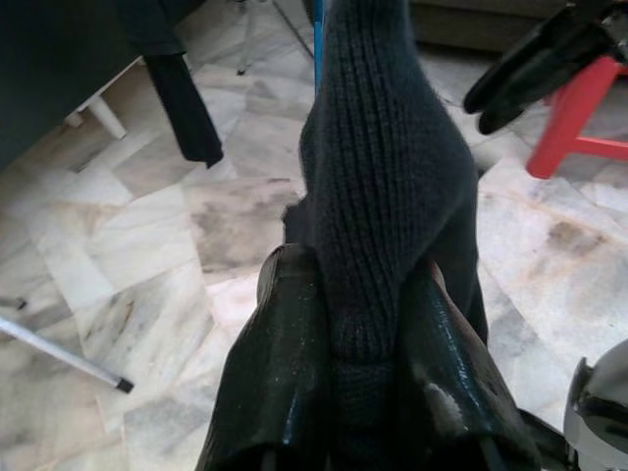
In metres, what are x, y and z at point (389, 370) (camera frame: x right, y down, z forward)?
(0.011, 0.022, 0.063)

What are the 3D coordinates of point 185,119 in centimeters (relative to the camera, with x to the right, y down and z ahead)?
(-34.0, -29.3, 100.5)

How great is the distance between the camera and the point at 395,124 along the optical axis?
0.062 m

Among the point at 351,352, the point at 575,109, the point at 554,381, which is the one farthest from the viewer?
the point at 575,109

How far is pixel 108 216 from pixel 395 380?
4.397 ft

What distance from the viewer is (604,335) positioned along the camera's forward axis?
815 mm

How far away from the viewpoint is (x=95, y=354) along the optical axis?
960 millimetres

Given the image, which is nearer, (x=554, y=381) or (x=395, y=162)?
(x=395, y=162)

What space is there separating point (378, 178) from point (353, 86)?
0.048 ft

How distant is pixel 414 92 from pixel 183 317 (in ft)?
3.296

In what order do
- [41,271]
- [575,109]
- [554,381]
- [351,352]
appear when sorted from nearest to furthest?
[351,352]
[554,381]
[575,109]
[41,271]

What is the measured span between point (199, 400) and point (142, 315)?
285 millimetres

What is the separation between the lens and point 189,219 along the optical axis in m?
1.153

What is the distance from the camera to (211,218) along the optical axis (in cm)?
114.0

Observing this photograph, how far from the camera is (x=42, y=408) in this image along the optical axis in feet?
2.965

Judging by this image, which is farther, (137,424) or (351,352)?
(137,424)

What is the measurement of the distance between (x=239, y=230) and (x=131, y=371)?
440 mm

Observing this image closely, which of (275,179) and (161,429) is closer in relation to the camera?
(161,429)

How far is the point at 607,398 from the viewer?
14.72 inches

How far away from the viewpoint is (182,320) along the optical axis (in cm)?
97.3

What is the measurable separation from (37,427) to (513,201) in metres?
1.272

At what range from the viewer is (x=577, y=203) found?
3.266 ft

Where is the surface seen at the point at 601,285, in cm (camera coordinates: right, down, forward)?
(63.0, 11.5, 87.3)
